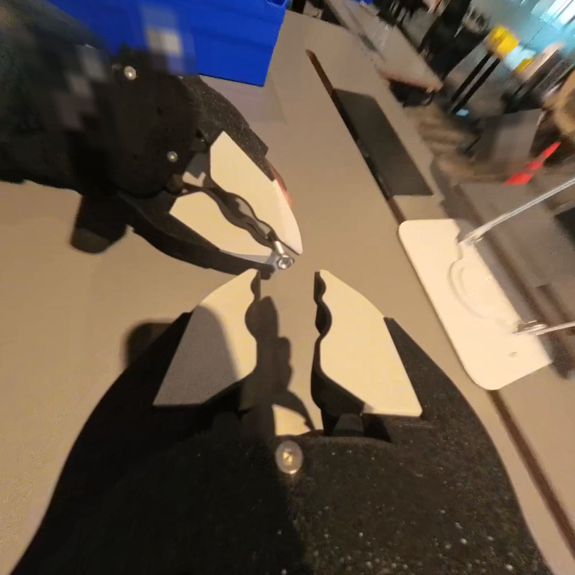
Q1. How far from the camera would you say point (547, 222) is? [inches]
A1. Estimated at 61.0 inches.

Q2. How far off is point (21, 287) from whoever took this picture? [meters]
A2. Its depth is about 0.174 meters.

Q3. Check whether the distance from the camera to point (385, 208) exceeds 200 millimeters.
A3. Yes.

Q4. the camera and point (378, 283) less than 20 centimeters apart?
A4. No.

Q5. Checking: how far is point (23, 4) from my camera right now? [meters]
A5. That's 0.073 meters.

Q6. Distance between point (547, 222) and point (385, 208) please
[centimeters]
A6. 197.2 centimeters or so.

